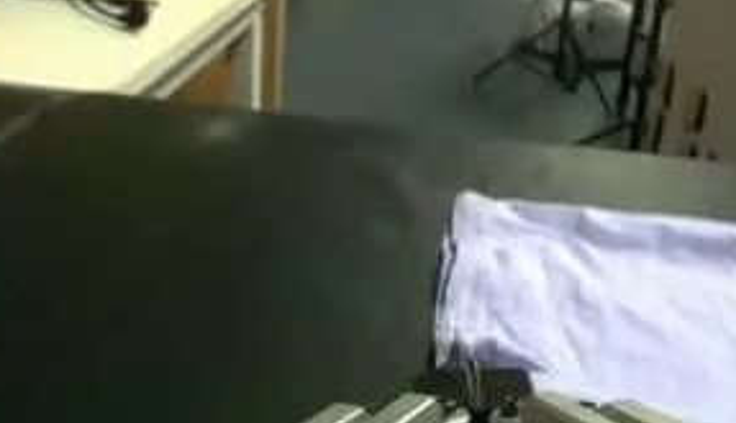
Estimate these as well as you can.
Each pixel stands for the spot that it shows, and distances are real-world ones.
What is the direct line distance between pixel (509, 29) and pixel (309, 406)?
403.9 cm
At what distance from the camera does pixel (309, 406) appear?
32.9 cm
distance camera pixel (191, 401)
32.9 cm
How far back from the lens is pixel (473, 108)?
308.3 cm
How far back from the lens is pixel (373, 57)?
357.5 cm
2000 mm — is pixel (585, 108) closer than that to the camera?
no
